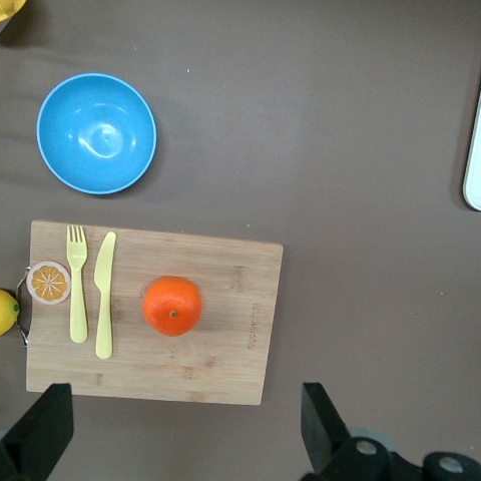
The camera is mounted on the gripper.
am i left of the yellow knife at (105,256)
No.
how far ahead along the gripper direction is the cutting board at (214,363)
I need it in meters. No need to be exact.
Approx. 0.37 meters.
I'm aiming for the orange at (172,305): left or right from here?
Going by the photo, left.
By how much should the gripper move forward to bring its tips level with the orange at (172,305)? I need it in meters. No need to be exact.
0.30 meters forward.
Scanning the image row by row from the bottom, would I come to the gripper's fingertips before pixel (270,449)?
No.
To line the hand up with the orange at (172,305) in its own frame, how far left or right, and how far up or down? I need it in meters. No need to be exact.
Move the gripper 0.04 meters left and 0.04 meters down.
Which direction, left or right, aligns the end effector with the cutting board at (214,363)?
I'm going with right.
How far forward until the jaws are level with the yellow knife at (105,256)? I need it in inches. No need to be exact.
Something like 14 inches.
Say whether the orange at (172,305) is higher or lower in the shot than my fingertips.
The orange at (172,305) is higher in the shot.
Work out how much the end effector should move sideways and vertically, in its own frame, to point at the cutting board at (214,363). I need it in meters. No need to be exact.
Move 0.01 meters right and 0.14 meters down.
